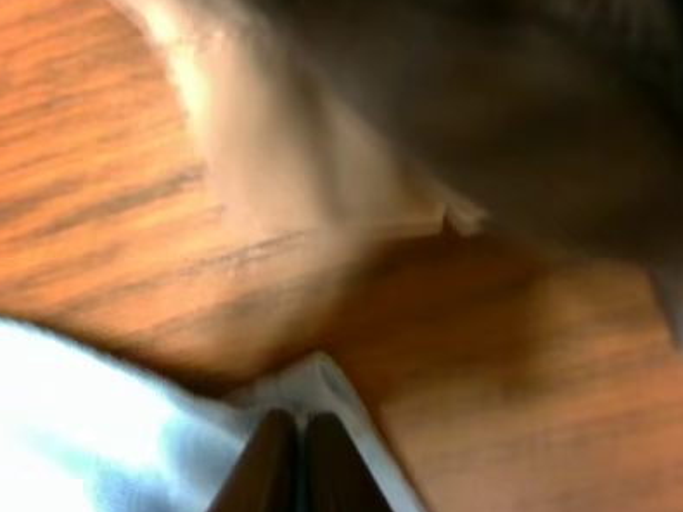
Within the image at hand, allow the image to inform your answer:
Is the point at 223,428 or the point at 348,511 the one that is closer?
the point at 348,511

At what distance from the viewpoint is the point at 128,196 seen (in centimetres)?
10.2

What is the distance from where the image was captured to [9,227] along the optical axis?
0.10m

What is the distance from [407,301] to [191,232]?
0.04 m

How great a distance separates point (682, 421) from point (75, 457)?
114mm

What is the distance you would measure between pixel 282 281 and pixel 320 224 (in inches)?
0.51

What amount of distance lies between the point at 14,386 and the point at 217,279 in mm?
46

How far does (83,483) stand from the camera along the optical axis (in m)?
0.11

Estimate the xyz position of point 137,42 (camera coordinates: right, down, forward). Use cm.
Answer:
(-3.7, -3.9, 9.7)

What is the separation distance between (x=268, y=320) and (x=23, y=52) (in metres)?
0.07

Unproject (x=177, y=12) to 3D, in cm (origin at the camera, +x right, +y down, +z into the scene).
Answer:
(-2.8, -4.2, 9.3)

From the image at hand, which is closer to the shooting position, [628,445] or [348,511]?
[348,511]

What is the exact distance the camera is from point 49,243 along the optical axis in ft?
0.34

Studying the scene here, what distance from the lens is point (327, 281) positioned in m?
0.10

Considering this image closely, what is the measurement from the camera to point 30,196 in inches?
4.06

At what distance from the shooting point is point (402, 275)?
0.337 ft

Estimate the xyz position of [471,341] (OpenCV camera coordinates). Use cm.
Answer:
(2.3, 1.5, 10.4)

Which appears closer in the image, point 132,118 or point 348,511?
point 348,511

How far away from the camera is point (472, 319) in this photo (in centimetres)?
10.3

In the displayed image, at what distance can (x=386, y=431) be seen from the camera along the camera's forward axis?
4.26 inches

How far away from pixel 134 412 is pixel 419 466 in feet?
0.18
